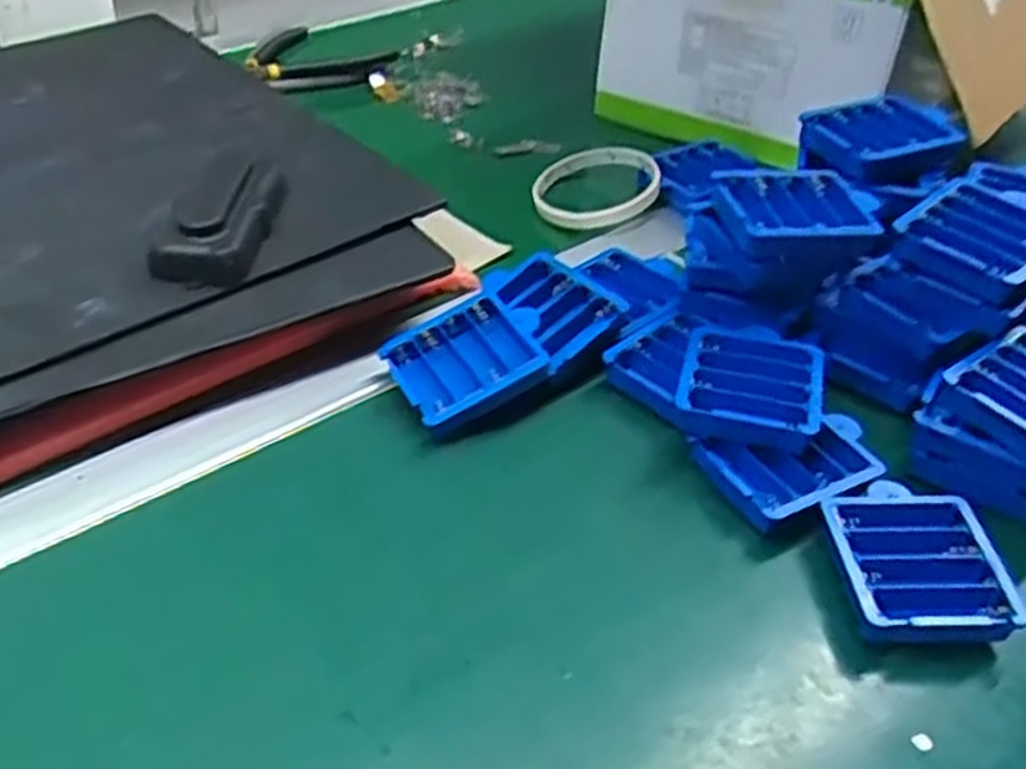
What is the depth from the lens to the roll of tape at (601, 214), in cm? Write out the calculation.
Edges: (533, 202), (661, 174)
True size parallel to the image plane ≈ 8.8 cm
Apparent size = √((661 − 533)² + (202 − 174)²) = 131 px
Focal length ≈ 980 px
Distance from the camera = focal length × true size ÷ apparent size = 980 × 8.8 ÷ 131 = 65.8 cm
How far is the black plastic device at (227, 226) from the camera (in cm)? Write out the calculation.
Edges: (257, 159), (191, 285)
True size parallel to the image plane ≈ 7.6 cm
Apparent size = √((257 − 191)² + (285 − 159)²) = 142 px
Distance from the camera = focal length × true size ÷ apparent size = 980 × 7.6 ÷ 142 = 52.5 cm
